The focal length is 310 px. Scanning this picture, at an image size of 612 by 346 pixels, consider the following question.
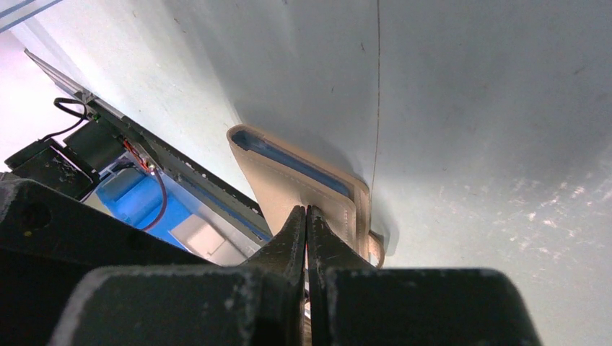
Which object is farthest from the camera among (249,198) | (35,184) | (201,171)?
(201,171)

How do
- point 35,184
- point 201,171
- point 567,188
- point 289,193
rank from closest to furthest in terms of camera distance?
point 567,188 < point 35,184 < point 289,193 < point 201,171

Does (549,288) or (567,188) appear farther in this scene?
(549,288)

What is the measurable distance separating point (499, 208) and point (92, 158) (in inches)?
19.13

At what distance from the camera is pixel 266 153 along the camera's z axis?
0.15m

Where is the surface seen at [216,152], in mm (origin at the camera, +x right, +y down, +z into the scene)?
(-68, -16, 232)

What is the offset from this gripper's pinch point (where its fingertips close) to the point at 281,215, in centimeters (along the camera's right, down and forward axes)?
(-1.5, 0.7, 3.3)

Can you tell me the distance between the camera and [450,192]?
0.10 meters

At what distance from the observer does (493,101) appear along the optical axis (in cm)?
6.6

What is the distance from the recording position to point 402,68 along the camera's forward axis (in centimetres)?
7.4

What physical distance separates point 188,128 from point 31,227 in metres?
0.15

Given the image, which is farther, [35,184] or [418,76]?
[35,184]

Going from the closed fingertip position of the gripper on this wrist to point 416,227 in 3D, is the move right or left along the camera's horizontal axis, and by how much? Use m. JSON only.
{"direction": "right", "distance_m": 0.043}

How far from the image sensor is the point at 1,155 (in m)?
0.62

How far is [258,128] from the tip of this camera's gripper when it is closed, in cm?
4.6

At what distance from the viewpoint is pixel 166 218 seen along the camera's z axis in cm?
66.7

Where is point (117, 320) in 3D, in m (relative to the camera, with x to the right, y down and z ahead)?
(-0.019, 0.015, 0.030)

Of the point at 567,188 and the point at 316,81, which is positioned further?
the point at 316,81

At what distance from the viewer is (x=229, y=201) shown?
0.33 meters

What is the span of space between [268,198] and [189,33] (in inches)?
3.57

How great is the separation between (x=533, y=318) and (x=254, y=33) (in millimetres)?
144

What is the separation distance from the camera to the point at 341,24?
0.250ft

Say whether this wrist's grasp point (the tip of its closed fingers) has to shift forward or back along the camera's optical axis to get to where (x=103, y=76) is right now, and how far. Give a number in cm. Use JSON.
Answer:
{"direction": "forward", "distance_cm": 14.8}

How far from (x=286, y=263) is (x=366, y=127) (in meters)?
0.05

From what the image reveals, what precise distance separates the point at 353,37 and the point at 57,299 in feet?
0.39

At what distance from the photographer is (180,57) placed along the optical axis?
0.493 feet

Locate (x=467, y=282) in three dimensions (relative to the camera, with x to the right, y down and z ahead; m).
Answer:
(0.017, 0.012, 0.033)
